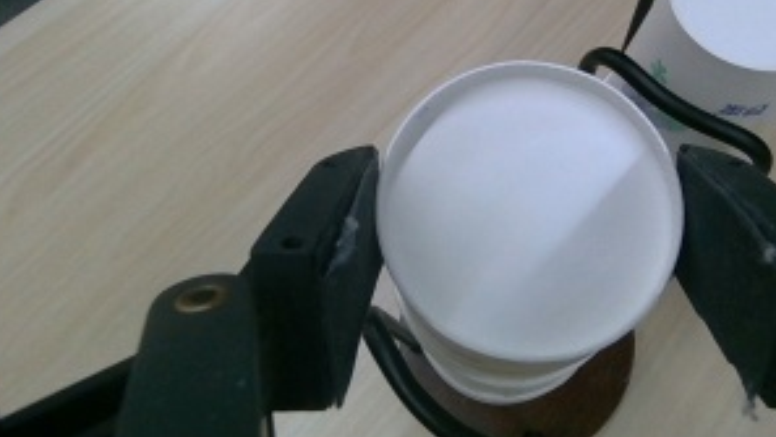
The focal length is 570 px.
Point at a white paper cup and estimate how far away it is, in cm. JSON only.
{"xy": [531, 210], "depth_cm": 9.3}
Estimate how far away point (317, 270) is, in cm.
7.0
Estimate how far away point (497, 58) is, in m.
0.336
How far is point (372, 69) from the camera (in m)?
0.332
